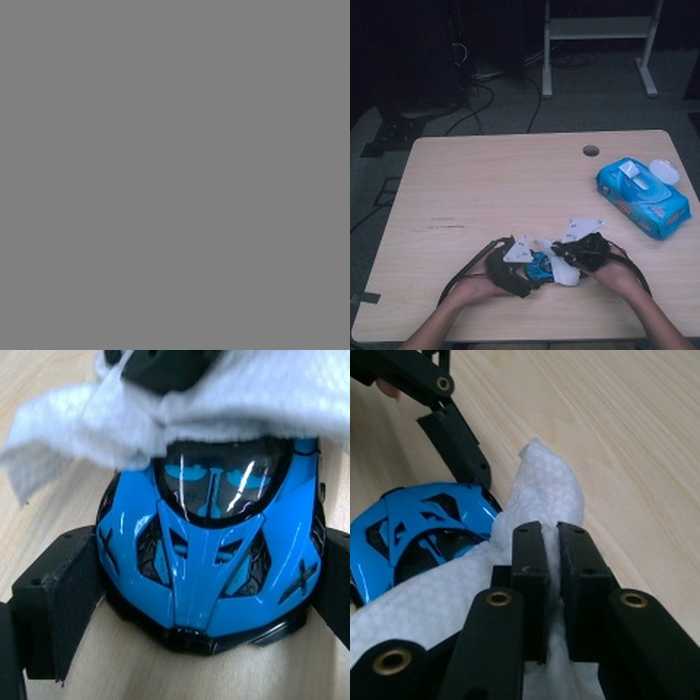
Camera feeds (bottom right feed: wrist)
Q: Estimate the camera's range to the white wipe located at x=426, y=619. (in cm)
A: 7.6 cm from the camera.
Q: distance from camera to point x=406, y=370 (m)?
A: Looks like 0.119 m.
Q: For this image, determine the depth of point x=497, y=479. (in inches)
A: Around 6.7 in.
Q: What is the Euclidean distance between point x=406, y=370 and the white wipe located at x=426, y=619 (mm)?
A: 95 mm or so.
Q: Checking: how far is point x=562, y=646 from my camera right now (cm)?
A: About 7.6 cm from the camera.
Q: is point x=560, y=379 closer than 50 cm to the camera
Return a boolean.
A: true
